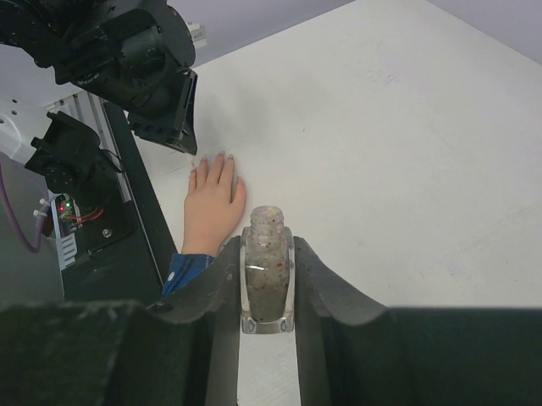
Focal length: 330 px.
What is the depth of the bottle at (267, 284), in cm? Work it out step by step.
Actual span ≈ 4.8 cm
Edge pixels: (267, 206), (267, 332)
Span in the image = 332 - 206 = 126 px
Depth = focal length * actual span / span in the image = 330 * 4.8 / 126 = 12.6 cm
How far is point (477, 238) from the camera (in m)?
0.43
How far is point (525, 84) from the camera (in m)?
0.57
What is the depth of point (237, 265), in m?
0.11
